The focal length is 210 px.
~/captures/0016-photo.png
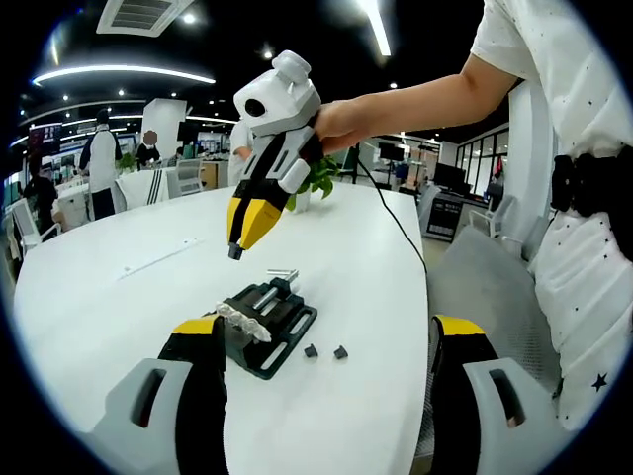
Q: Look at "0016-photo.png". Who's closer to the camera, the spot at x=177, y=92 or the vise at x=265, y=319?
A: The vise at x=265, y=319.
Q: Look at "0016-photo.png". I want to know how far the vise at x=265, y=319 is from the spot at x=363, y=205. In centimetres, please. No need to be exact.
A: 101 centimetres.
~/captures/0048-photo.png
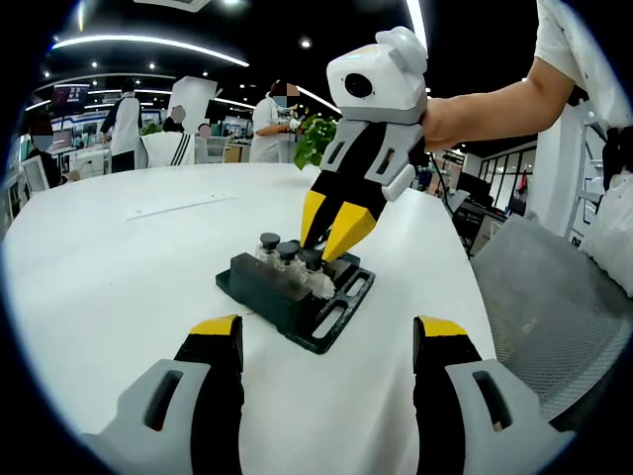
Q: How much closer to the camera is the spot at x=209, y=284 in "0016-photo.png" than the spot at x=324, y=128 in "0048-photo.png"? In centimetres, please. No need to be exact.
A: 41 centimetres.
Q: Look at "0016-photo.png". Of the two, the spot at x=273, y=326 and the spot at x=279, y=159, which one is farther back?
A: The spot at x=273, y=326.
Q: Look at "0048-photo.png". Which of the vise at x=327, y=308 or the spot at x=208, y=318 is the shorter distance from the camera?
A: The spot at x=208, y=318.
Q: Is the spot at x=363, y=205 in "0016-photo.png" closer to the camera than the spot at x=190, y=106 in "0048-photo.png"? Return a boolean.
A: True
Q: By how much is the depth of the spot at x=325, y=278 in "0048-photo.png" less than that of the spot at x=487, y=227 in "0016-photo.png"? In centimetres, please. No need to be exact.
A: 173 centimetres.
